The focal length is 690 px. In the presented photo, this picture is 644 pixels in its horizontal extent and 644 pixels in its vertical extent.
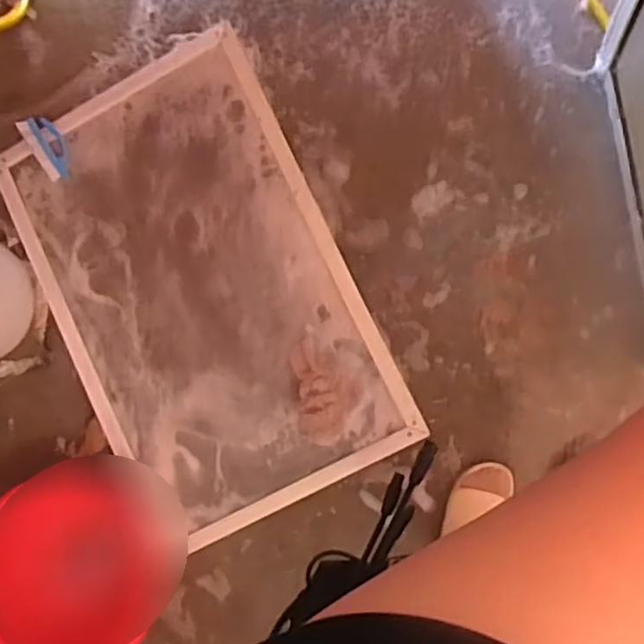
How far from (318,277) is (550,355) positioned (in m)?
0.462

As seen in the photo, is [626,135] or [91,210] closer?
[626,135]

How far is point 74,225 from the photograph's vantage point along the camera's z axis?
54.40 inches

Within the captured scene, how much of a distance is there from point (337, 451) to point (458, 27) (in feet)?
2.758

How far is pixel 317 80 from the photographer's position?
135.7cm

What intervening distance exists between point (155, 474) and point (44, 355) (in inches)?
12.38

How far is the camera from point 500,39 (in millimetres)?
1348

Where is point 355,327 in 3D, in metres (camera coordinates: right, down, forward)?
(0.064, 0.011, 1.309)

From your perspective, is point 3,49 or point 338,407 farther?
point 3,49

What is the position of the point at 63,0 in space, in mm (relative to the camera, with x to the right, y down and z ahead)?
(-498, -617, 1401)

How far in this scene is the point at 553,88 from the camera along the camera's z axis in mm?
1319

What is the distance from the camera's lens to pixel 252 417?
51.79 inches

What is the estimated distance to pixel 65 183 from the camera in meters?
1.400

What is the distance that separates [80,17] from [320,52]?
470 mm

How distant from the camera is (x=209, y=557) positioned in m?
1.320

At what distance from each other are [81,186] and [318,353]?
573 mm

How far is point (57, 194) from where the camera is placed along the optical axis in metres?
1.397

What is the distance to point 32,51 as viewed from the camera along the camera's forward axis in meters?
1.421

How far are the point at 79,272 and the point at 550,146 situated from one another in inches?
36.74

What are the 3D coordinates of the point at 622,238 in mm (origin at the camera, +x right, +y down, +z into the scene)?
(554, -154, 1268)
